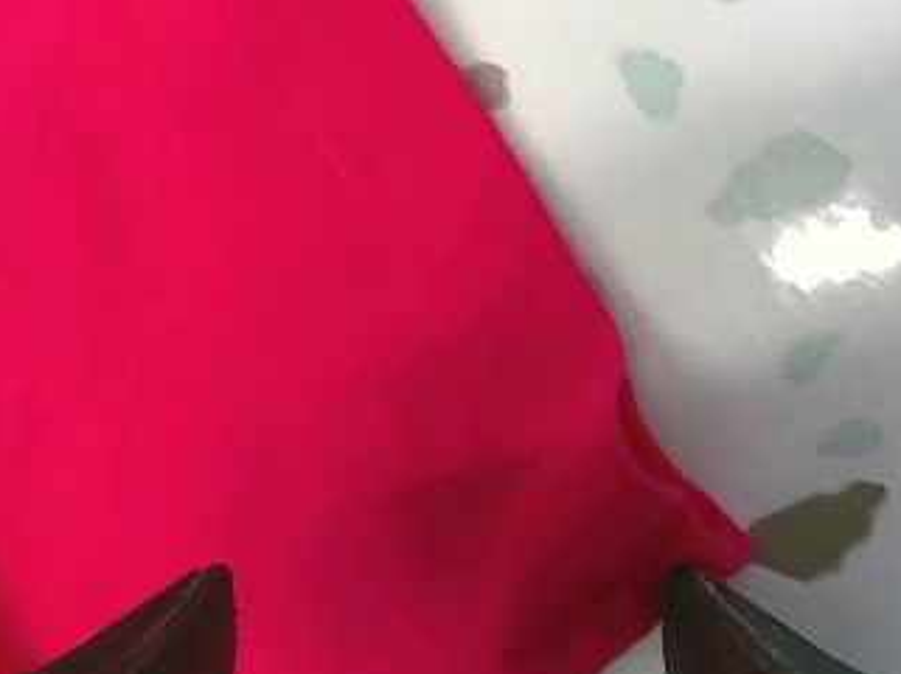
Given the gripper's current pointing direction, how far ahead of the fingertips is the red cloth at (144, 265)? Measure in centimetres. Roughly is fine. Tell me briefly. 5 cm from the fingertips.
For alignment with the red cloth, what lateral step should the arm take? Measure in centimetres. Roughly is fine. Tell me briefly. 5 cm to the left, approximately.
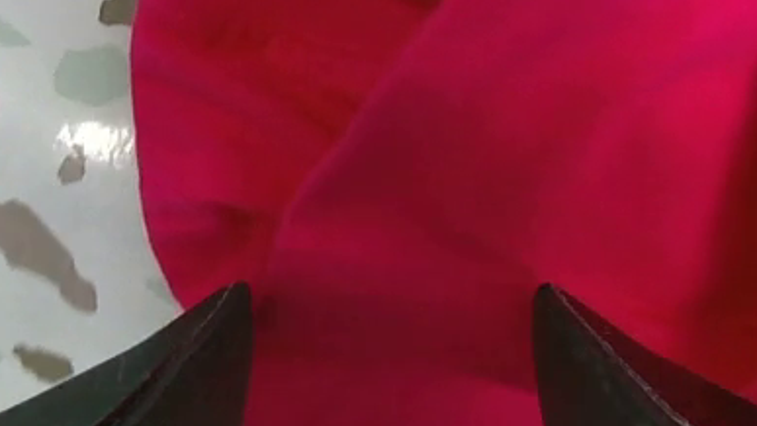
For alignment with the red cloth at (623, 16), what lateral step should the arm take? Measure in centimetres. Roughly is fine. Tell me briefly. 4 cm to the right, approximately.
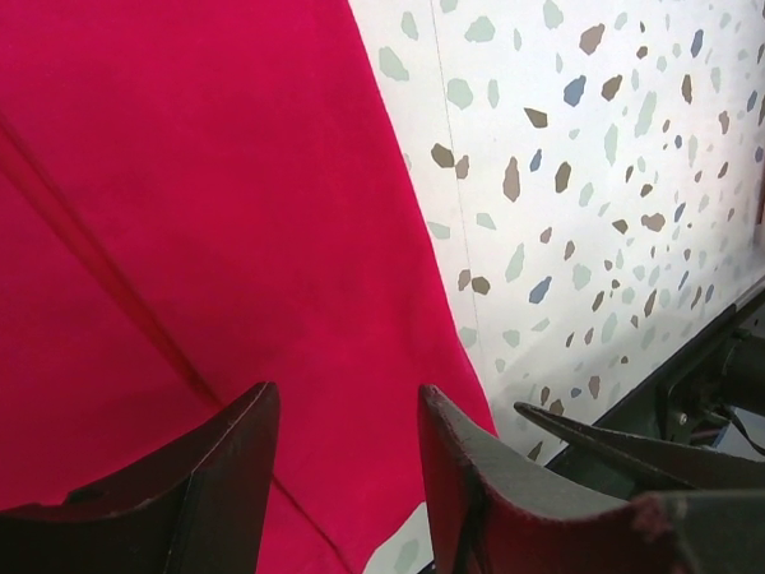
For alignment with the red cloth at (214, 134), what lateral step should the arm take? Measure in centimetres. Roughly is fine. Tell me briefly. 4 cm to the left, approximately.
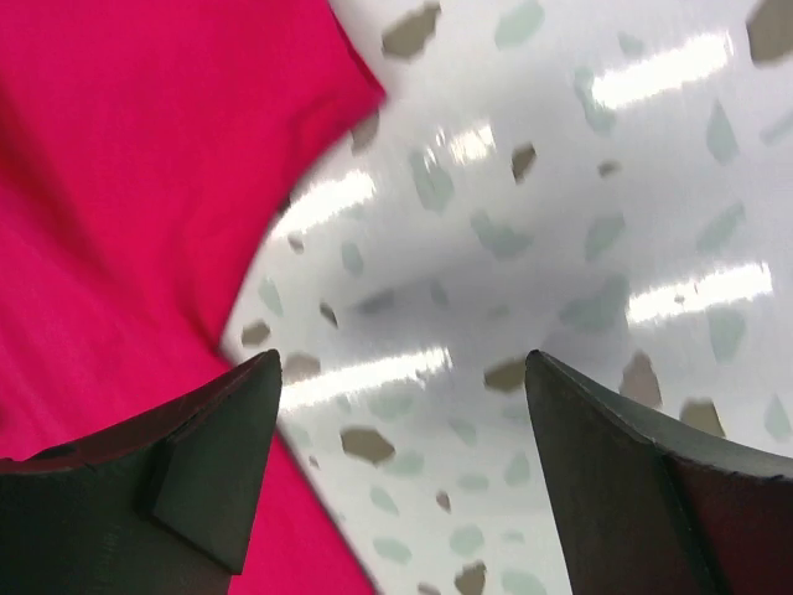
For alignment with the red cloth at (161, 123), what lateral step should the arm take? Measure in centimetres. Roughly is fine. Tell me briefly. 8 cm to the left, approximately.
